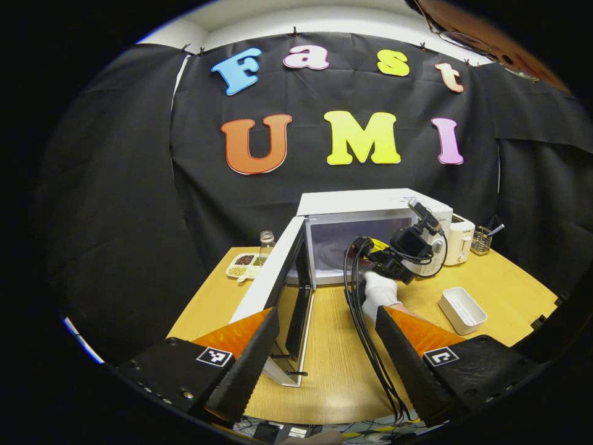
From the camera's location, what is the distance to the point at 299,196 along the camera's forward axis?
2.801 feet

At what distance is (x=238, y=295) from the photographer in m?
0.53

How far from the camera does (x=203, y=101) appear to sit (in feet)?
2.30

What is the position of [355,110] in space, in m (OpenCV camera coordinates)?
(0.245, -0.594, 0.747)

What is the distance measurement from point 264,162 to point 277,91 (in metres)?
0.40

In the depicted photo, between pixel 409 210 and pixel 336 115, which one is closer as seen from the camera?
pixel 409 210

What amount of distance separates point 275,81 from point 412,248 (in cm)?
95.2

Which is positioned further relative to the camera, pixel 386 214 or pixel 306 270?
pixel 306 270

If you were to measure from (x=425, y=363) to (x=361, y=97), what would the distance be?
1.03 metres

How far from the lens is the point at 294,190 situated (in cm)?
84.7

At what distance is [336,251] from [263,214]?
0.39 m

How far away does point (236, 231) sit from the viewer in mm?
893

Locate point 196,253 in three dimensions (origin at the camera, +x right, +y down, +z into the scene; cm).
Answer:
(-50.5, 16.8, 88.2)

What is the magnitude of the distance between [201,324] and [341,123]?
983mm

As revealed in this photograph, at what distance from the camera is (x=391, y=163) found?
0.80 meters

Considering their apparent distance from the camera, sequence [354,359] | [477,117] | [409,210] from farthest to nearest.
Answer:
1. [477,117]
2. [409,210]
3. [354,359]

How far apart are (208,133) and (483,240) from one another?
4.145 feet

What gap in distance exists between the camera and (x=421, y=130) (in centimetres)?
72.4

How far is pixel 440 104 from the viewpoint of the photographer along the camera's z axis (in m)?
0.65

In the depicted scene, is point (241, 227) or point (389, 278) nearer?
point (389, 278)

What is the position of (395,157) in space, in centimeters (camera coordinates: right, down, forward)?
(44.5, -35.2, 78.8)

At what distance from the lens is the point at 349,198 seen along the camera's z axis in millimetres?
570

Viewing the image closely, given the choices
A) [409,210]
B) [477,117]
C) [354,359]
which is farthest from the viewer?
[477,117]
